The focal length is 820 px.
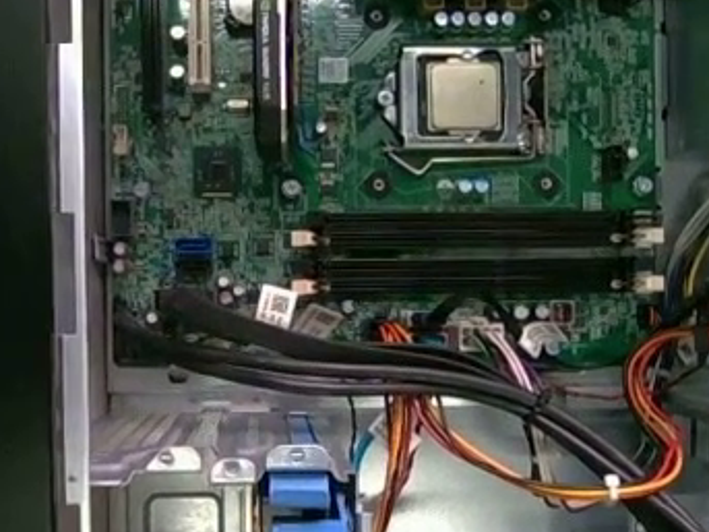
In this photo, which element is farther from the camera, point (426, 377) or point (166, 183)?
point (166, 183)

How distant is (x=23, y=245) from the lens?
20.0 cm

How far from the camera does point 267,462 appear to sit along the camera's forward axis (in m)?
0.221

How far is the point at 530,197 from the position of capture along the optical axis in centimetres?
37.8

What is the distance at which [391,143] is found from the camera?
0.373 meters

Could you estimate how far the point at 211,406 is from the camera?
0.365 metres

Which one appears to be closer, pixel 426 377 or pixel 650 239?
pixel 426 377

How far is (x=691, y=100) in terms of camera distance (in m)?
0.377

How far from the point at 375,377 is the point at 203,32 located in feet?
0.548

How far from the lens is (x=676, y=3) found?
392mm

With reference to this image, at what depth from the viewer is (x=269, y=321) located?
29.4 cm

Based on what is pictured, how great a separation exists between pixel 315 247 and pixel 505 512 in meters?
0.154

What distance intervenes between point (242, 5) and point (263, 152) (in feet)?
0.284

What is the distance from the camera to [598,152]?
383 millimetres

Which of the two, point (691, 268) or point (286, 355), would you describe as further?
point (691, 268)

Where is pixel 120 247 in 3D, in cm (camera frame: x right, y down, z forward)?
(-10.1, -0.8, 34.5)

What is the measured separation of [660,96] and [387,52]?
127 millimetres

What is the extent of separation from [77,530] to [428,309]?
0.652 feet

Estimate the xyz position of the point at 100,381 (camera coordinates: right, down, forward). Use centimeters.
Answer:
(-11.1, 5.1, 34.7)

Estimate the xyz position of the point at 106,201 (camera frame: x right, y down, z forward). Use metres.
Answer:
(-0.109, -0.028, 0.350)

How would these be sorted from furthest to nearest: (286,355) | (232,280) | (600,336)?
(600,336) > (232,280) > (286,355)

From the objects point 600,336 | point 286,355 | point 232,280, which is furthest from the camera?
point 600,336
